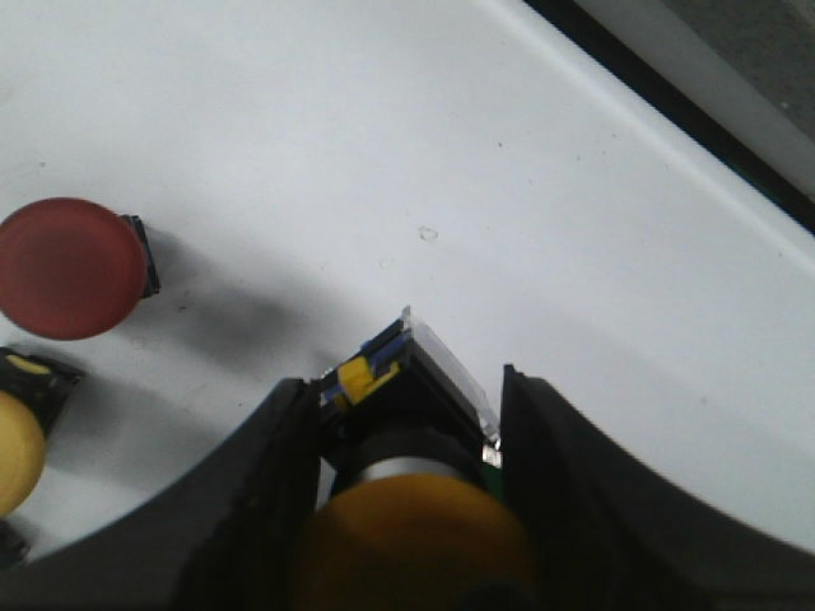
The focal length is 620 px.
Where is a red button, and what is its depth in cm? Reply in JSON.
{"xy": [71, 260], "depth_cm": 16.3}
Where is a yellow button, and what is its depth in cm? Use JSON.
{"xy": [21, 433], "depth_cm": 16.4}
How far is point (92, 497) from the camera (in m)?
0.24
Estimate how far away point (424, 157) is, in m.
0.27
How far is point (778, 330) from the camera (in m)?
0.35
